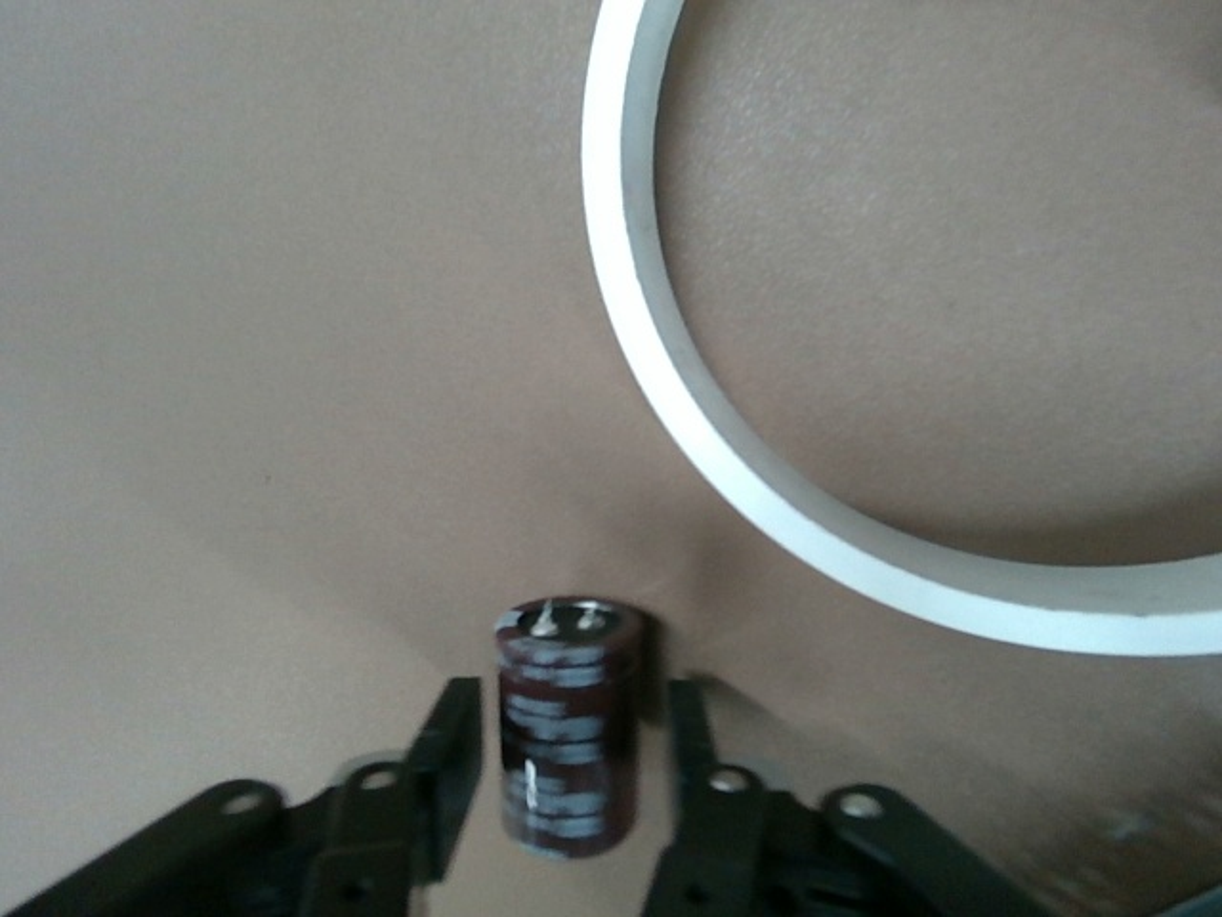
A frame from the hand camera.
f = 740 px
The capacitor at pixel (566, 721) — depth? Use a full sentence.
In this image, the depth of the capacitor at pixel (566, 721) is roughly 14.2 centimeters.
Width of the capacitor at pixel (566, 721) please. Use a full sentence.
The estimated width of the capacitor at pixel (566, 721) is 2.7 centimeters.
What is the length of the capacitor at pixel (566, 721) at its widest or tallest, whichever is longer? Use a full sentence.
Physically, the capacitor at pixel (566, 721) is about 5.2 centimeters in length.
